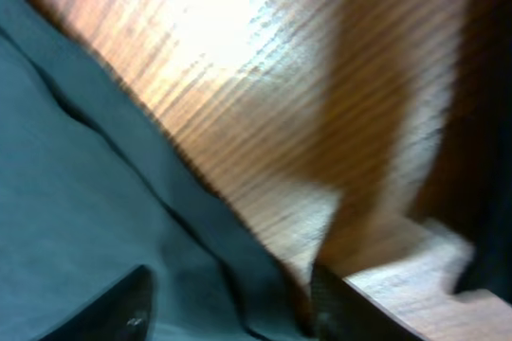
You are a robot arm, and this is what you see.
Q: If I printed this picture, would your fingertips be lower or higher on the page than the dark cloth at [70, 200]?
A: Lower.
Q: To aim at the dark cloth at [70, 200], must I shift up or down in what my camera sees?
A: Up.
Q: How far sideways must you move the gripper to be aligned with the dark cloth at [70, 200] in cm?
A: Left by 5.5 cm.
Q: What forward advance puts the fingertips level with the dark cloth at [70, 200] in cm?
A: 1.9 cm.
